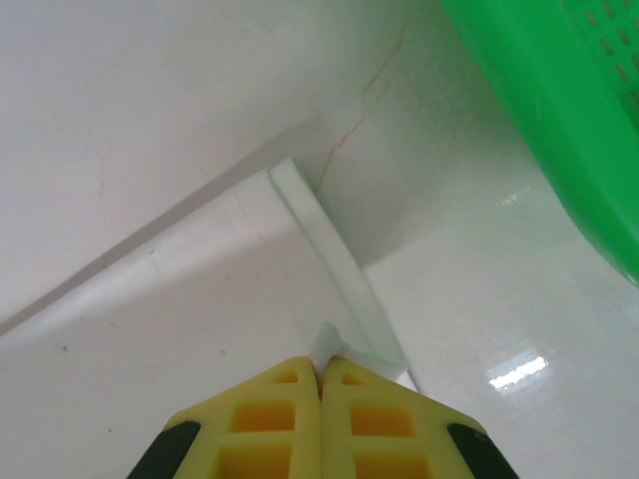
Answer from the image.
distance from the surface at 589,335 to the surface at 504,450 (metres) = 0.062
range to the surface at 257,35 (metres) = 0.169
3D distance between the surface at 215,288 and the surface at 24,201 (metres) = 0.105
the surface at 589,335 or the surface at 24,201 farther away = surface at 24,201
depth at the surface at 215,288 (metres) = 0.177
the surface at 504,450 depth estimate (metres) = 0.170
